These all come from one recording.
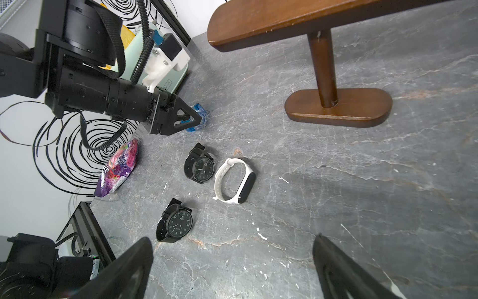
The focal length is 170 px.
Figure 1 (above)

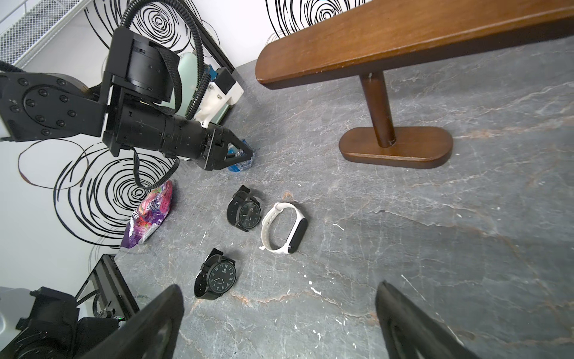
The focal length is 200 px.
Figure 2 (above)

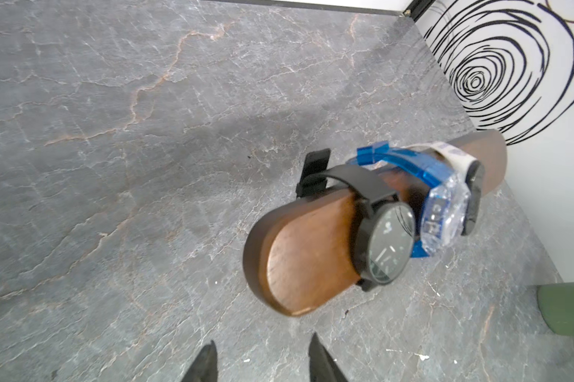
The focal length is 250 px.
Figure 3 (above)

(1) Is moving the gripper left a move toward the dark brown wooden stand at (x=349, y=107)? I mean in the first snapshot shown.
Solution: No
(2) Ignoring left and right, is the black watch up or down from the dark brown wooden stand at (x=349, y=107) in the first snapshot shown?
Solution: down
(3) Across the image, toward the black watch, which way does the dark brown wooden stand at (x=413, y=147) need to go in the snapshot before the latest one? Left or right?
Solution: left
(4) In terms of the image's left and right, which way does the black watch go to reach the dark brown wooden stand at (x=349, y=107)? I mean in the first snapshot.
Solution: right
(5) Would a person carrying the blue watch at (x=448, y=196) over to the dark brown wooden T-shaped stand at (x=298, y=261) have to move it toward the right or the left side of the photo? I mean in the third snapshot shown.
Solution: left
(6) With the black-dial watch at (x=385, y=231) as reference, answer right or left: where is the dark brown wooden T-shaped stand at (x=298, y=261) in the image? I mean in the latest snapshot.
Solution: left
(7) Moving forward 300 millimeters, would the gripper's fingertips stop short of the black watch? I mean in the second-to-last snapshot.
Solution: No
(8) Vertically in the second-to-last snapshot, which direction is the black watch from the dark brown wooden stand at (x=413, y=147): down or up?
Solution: down
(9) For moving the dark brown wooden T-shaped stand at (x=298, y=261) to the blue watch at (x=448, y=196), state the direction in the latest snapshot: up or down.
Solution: up
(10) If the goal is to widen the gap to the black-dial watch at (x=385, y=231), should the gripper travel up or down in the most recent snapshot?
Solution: down
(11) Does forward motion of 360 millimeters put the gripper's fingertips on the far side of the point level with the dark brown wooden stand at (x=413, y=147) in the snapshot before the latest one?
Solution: Yes
